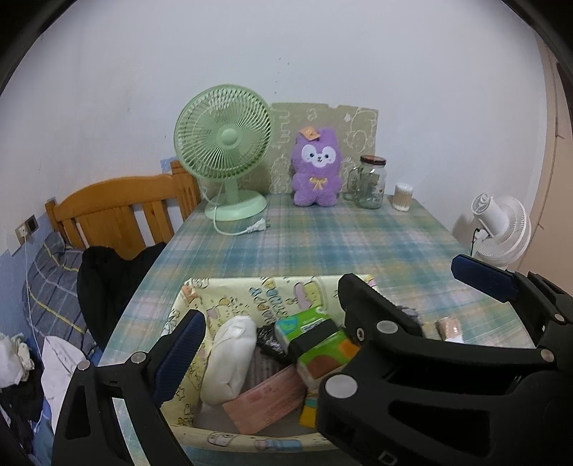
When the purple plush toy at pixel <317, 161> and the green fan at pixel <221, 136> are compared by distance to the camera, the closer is the green fan.
